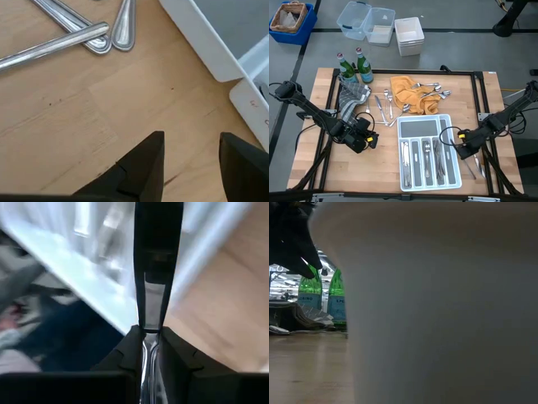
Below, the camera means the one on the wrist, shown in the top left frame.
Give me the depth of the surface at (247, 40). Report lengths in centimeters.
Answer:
27.8
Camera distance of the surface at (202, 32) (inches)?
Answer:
8.4
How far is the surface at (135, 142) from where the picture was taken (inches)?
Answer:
8.4
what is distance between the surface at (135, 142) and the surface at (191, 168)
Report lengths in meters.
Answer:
0.055
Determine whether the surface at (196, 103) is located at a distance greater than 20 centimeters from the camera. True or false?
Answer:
true
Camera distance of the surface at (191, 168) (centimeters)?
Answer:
22.3
